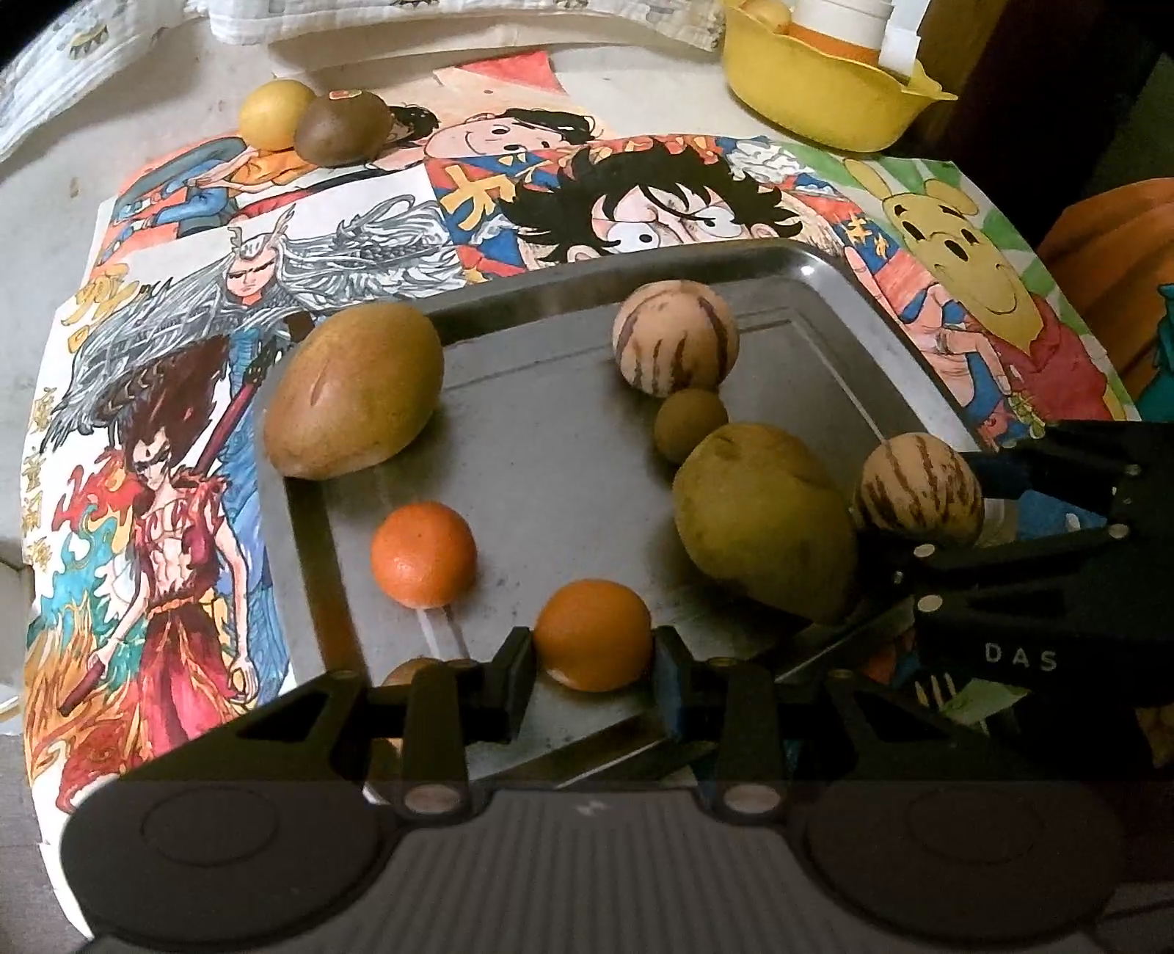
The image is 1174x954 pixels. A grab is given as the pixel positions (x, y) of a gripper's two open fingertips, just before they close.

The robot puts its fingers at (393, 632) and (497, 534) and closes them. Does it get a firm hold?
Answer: Yes

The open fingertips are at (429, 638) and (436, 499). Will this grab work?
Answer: Yes

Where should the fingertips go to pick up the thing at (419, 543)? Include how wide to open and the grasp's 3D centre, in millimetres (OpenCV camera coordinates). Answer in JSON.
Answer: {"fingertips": [[356, 604], [503, 528]], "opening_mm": 56, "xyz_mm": [-54, 19, 173]}

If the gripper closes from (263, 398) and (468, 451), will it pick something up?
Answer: Yes

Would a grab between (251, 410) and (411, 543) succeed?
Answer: No

